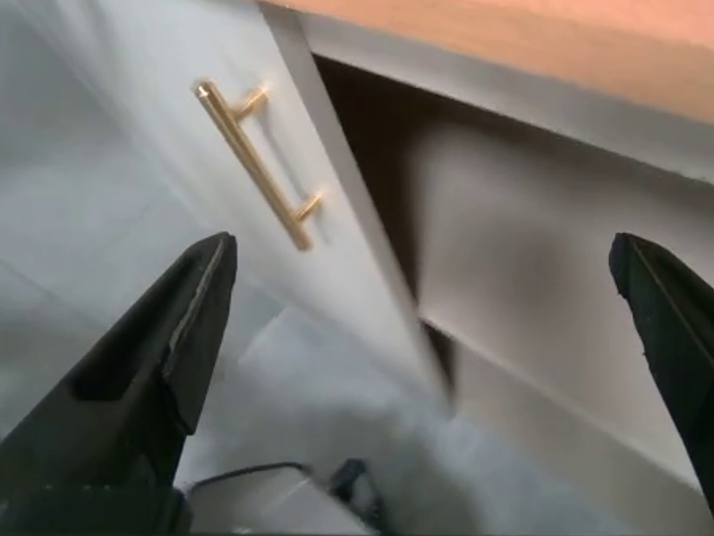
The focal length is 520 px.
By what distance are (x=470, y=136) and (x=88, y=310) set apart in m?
0.561

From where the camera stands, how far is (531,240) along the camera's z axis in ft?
1.608

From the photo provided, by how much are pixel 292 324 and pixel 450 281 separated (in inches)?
21.21

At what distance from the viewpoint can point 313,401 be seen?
0.895 meters

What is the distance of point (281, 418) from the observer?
2.937 ft

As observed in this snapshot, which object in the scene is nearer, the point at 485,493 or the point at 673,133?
the point at 673,133

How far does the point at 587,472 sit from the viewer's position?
616mm

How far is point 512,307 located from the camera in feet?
1.522

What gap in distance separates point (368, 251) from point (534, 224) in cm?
20.9

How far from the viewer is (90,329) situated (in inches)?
29.77

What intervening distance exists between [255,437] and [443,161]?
1.910ft

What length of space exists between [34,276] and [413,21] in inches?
26.96

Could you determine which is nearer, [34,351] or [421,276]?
[421,276]

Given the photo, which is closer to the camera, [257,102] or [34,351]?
[257,102]

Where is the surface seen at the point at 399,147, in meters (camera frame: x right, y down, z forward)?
(0.049, -0.138, 0.593)

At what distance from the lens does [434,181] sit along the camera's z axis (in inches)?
21.89

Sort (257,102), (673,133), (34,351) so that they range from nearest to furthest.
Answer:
(673,133), (257,102), (34,351)

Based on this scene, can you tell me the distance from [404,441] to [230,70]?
66.5 centimetres

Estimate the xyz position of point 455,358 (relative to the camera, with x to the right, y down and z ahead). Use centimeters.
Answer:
(13.8, 12.5, 72.2)

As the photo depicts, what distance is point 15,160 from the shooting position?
0.583 metres

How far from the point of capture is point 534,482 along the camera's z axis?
2.398ft

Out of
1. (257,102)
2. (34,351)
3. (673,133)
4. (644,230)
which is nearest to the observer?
(673,133)

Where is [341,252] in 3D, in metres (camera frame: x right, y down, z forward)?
(-0.011, -0.012, 0.412)
